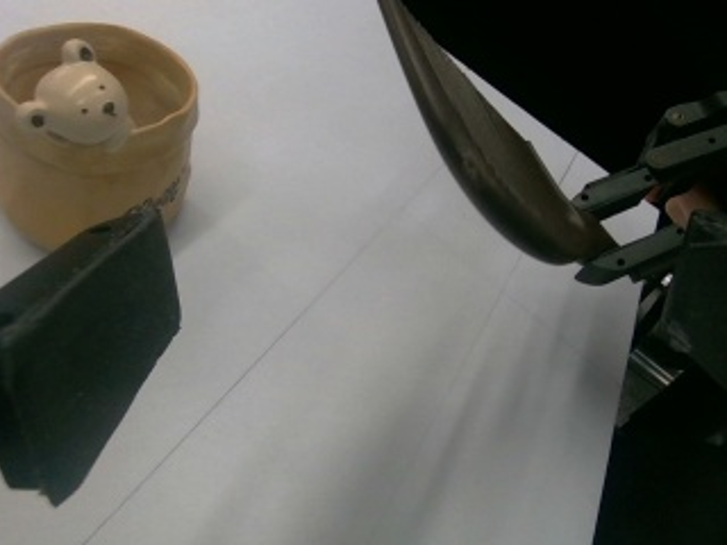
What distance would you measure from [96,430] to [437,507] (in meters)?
0.208

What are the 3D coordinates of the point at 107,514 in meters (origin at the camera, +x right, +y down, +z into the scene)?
(-0.097, 0.092, 0.191)

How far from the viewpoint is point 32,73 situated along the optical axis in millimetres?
211

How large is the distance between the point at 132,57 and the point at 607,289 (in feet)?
1.195

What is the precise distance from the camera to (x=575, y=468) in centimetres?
28.3

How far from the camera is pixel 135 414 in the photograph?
0.214 meters

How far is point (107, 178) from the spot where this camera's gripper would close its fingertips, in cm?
15.2

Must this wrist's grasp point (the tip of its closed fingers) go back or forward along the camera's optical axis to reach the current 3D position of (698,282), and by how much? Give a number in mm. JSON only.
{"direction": "back", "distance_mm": 31}

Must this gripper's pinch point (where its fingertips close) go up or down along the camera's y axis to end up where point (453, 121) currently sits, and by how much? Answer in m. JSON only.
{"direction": "up", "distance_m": 0.021}

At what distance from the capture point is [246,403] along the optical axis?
23.4 cm

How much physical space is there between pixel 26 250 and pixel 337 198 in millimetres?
173

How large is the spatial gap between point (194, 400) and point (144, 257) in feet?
0.545

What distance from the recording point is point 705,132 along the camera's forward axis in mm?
196

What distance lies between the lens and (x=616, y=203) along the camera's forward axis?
19.4cm

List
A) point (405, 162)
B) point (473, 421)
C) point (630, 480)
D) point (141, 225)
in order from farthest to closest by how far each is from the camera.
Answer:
point (405, 162) → point (630, 480) → point (473, 421) → point (141, 225)

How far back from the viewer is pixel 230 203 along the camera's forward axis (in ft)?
0.970

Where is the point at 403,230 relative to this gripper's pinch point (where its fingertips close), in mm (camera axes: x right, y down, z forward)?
(17, -24, 231)

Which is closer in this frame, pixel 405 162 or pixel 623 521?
pixel 623 521

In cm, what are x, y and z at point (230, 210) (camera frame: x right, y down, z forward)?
(-7.7, -3.7, 29.3)

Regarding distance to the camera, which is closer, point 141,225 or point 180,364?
point 141,225

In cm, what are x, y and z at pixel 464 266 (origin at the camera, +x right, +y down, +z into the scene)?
(7.1, -0.4, 34.2)

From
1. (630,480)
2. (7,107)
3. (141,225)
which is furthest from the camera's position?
(630,480)

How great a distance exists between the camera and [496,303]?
334mm

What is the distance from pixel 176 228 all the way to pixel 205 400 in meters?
0.098

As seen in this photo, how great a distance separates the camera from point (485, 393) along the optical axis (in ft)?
0.945

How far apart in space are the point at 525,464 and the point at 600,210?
0.154 m

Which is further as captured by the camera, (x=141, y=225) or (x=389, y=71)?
(x=389, y=71)
